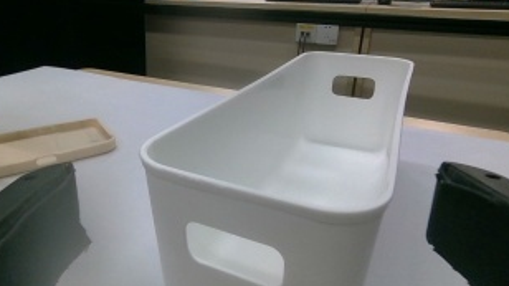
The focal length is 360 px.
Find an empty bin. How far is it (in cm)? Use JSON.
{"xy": [285, 167], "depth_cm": 32.9}
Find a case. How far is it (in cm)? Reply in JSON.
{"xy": [12, 151], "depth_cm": 36.9}
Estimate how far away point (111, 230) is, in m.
0.253
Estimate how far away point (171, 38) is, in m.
1.804
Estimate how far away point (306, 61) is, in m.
0.344
